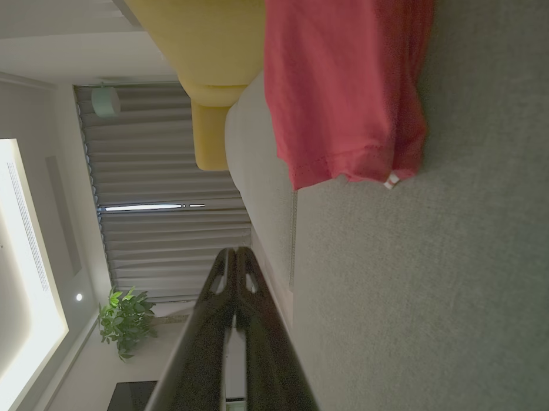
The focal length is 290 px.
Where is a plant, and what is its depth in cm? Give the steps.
Location: (126, 315)
Endpoints: (100, 326), (150, 322)
Size in pixels = √((150 - 100)² + (326 - 322)²) = 50 px
Actual size ≈ 56.5 cm
Depth = focal length · actual size / size in pixels = 290 · 56.5 / 50 = 327.7 cm
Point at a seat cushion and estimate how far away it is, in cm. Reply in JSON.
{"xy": [272, 225], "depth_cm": 67.9}
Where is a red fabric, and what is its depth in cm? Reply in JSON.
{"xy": [345, 43], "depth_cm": 15.4}
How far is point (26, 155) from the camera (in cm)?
282.2
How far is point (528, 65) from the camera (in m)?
0.097
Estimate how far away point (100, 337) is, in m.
3.638
